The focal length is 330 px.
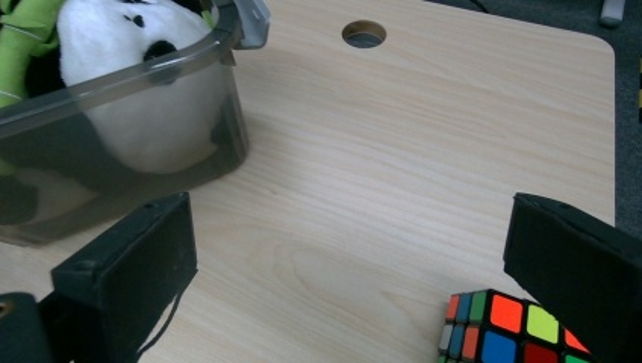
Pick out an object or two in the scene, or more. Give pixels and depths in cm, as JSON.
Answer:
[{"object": "cube", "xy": [509, 327], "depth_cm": 15.8}]

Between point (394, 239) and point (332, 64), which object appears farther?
point (332, 64)

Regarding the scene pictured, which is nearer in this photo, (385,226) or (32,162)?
(32,162)

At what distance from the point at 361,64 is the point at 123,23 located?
219 mm

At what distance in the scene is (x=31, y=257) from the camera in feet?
0.818

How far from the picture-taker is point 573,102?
0.306m

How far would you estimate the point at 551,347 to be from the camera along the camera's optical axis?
0.508ft

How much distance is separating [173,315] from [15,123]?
14.6 centimetres

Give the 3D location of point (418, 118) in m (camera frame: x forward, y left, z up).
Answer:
(0.303, -0.091, 0.058)

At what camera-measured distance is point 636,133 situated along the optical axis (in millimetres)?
1026

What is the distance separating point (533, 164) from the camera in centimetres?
27.4

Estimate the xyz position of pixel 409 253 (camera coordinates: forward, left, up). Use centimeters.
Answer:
(24.0, -6.5, -5.3)

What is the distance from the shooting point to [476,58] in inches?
13.43

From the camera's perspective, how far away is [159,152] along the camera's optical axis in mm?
221

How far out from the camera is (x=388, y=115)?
1.004 feet

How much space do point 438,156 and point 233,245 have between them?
18.3cm

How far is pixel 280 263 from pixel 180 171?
10.2 centimetres

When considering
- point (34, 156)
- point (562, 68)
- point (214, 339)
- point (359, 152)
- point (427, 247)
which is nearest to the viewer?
point (34, 156)
